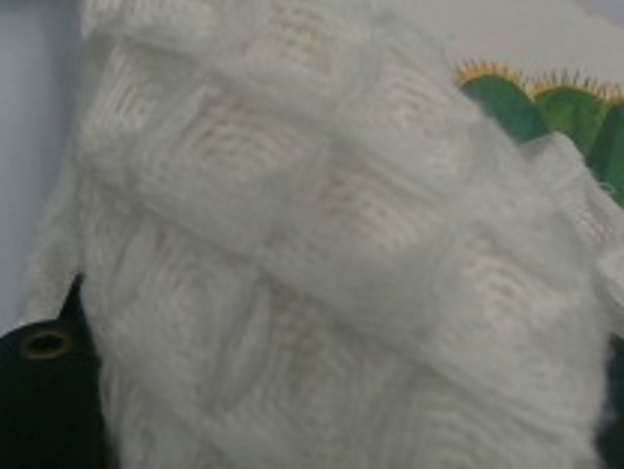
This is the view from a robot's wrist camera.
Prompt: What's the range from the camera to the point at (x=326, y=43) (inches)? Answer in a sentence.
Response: Relative to the camera, the point at (x=326, y=43) sits at a depth of 3 in.

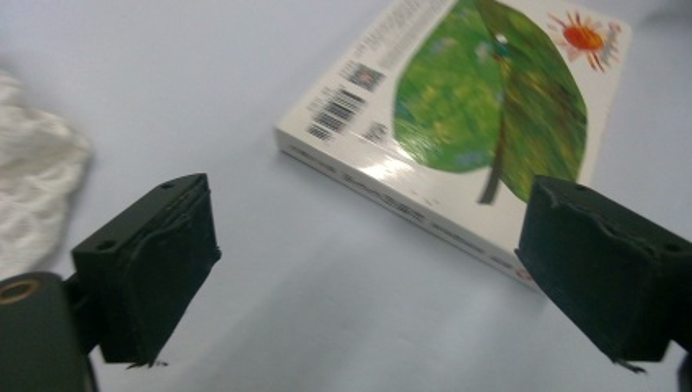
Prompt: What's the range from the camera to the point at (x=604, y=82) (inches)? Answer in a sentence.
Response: Relative to the camera, the point at (x=604, y=82) sits at a depth of 7 in.

